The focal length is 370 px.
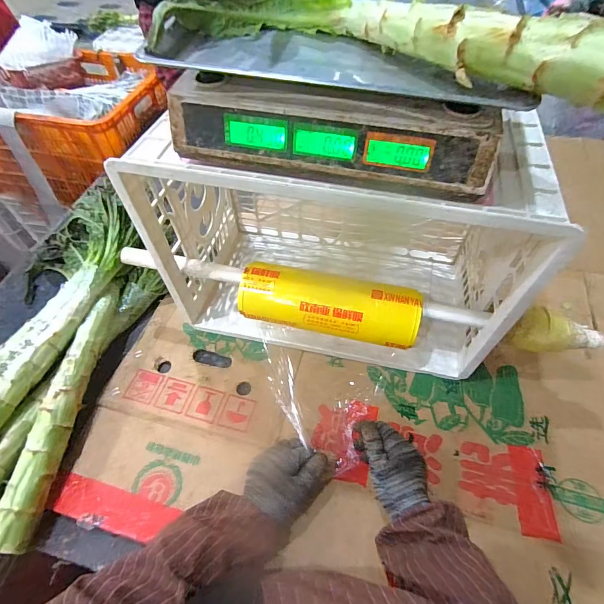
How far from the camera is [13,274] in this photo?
0.74 m

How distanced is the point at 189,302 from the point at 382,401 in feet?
1.20

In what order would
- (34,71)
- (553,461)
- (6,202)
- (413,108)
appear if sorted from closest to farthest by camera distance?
(413,108) < (553,461) < (34,71) < (6,202)

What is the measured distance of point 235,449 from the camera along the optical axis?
1.787 ft

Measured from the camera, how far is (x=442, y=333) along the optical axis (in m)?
0.64

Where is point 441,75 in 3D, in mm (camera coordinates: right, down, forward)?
(125, -201, 325)

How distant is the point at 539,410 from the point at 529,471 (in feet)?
0.33

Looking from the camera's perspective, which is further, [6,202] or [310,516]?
[6,202]

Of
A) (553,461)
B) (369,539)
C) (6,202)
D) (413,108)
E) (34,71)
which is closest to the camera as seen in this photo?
(413,108)

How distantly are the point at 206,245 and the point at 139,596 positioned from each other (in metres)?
0.48

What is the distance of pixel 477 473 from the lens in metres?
0.53

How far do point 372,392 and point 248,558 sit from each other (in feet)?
0.96

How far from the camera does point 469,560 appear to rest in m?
0.40

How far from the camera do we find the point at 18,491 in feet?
1.53

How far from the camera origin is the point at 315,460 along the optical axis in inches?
19.43

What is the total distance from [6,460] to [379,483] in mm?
511

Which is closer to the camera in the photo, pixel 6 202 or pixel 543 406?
pixel 543 406

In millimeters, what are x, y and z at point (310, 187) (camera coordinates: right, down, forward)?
(9, -115, 368)

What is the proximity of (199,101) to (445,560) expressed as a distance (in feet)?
1.78

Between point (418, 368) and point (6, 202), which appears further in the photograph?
point (6, 202)

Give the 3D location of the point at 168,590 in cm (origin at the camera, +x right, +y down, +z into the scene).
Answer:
(-12.7, 27.4, 34.7)

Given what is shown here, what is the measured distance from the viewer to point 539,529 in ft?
1.57

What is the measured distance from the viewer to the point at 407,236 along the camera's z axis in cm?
68.2
